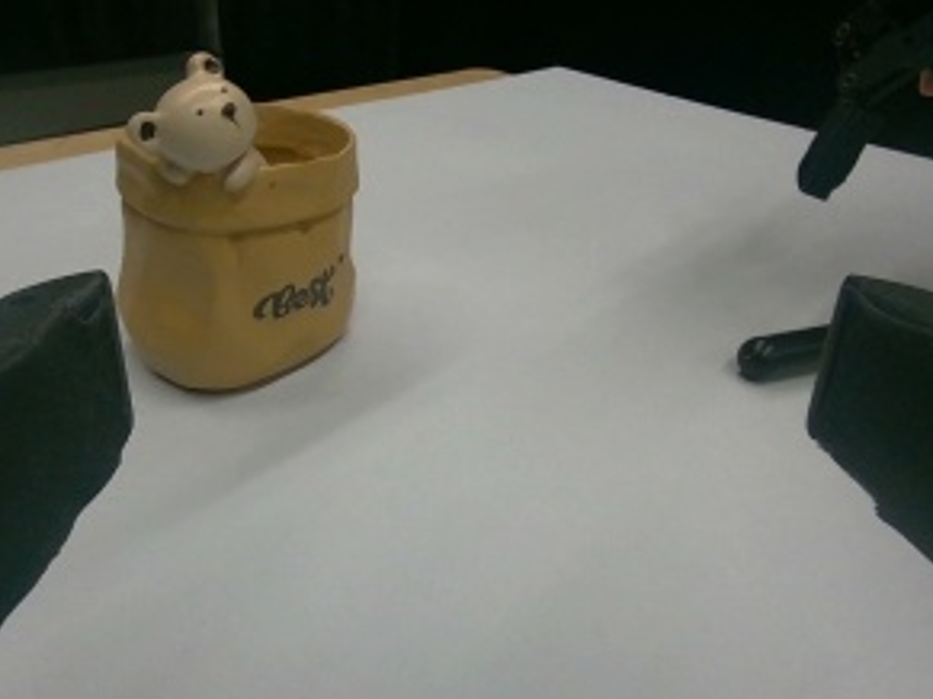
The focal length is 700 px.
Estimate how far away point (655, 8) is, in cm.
100.6
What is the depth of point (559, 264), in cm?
33.2
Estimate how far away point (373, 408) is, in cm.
22.9
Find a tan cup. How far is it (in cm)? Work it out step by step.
Location: (238, 264)
Edge pixels: (122, 251), (346, 246)
Size in pixels = √((346 − 122)² + (251 − 246)²) = 224 px
Physical size ≈ 7.2 cm
Distance = focal length × physical size ÷ size in pixels = 700 × 7.2 ÷ 224 = 22.5 cm
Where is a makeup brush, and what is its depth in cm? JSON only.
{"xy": [780, 354], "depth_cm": 25.6}
